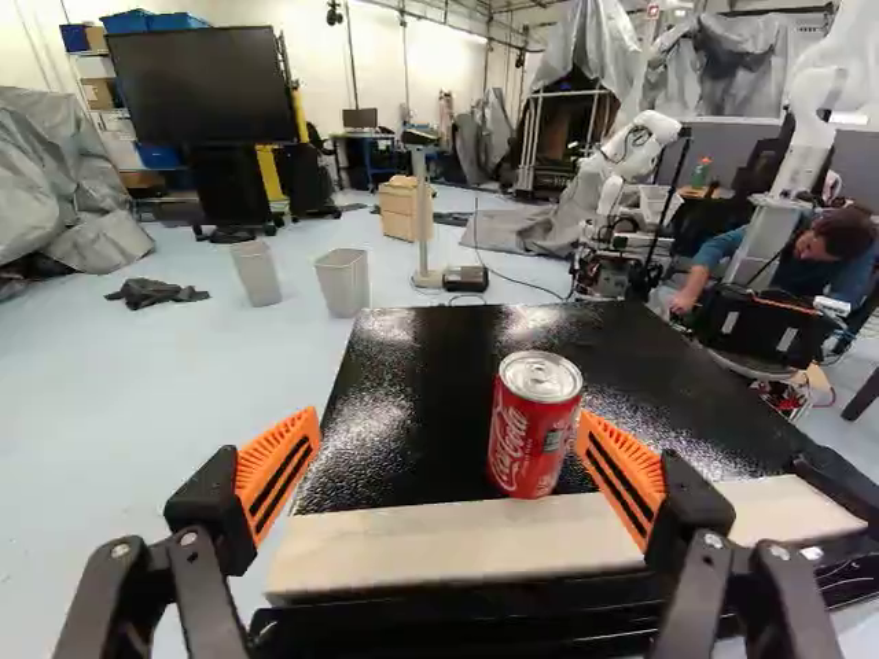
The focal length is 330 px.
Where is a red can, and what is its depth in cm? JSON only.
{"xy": [539, 385], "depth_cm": 21.7}
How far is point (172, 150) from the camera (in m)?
3.914
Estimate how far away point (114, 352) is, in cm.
177.3
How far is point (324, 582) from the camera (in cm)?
21.6
